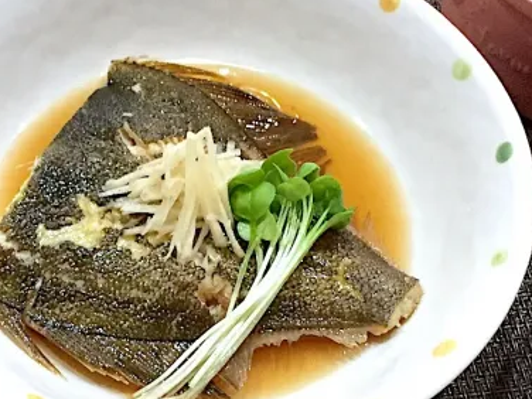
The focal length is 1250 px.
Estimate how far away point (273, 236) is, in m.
0.358
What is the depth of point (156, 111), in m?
0.373
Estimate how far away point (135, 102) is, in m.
0.374
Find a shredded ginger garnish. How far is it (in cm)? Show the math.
Pixel: (181, 194)
Opposite edges: (129, 132), (215, 258)
Span in the image = √((215 - 129)² + (258 - 132)²) = 153 px
True span ≈ 4.4 cm
Depth = focal length × true span / span in the image = 1250 × 4.4 / 153 = 35.9 cm
